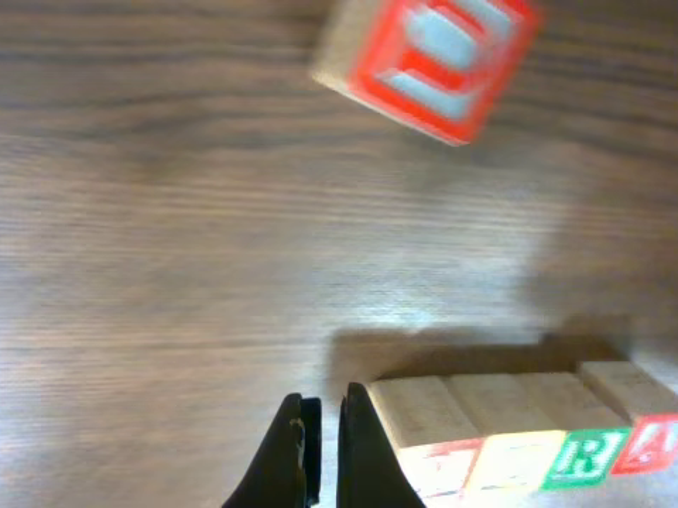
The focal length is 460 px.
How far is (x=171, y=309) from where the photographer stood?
131mm

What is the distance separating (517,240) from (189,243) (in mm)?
105

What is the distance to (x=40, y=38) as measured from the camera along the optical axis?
95 millimetres

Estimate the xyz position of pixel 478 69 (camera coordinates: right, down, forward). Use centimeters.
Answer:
(2.8, -3.7, 9.4)

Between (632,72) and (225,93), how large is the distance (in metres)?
0.119

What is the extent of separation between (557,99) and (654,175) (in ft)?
0.172

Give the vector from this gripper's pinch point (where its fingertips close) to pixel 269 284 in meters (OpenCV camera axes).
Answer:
(-0.015, -0.025, 0.042)

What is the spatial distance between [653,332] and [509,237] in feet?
0.310

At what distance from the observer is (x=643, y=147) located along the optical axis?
15.4cm

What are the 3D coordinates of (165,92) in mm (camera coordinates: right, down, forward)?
(-41, -38, 106)

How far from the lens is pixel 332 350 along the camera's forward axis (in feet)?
0.507

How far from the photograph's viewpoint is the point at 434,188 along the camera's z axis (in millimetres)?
138

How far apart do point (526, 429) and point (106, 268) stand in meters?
0.140

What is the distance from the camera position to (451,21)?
8.9cm

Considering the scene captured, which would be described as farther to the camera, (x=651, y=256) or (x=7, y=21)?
(x=651, y=256)

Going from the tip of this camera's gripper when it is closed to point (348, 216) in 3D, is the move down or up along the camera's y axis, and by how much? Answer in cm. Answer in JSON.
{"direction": "up", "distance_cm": 4.5}

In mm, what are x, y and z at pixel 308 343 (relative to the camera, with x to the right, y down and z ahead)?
(-10, 29, 151)

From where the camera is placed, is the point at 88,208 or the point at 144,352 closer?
the point at 88,208

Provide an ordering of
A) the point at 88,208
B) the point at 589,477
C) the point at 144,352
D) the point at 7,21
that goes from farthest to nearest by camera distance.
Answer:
the point at 589,477 → the point at 144,352 → the point at 88,208 → the point at 7,21

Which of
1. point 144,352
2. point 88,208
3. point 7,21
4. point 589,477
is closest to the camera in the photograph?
point 7,21

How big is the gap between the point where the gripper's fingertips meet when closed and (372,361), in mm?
69

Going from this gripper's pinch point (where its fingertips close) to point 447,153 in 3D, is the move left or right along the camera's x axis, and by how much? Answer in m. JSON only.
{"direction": "right", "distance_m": 0.037}

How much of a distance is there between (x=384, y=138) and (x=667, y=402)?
0.152 meters

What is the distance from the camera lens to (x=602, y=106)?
14.2 cm

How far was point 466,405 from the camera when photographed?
0.529 feet

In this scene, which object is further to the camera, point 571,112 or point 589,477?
point 589,477

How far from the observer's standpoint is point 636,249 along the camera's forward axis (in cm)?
17.3
